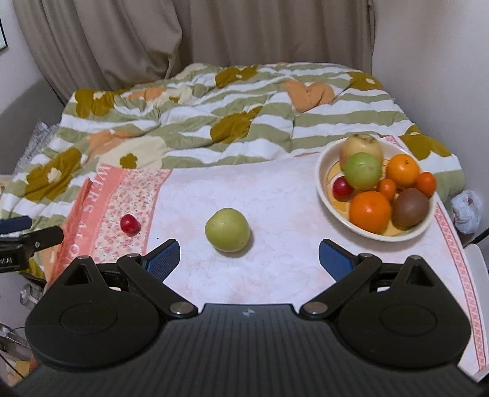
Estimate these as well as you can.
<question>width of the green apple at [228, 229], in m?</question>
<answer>0.056 m.</answer>
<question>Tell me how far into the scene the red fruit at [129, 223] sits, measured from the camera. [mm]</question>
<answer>316 mm.</answer>
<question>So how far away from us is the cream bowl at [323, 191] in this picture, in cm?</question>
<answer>30.5 cm.</answer>
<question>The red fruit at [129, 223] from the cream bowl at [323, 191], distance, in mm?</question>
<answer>292 mm.</answer>
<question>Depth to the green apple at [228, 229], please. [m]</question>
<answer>0.265 m.</answer>
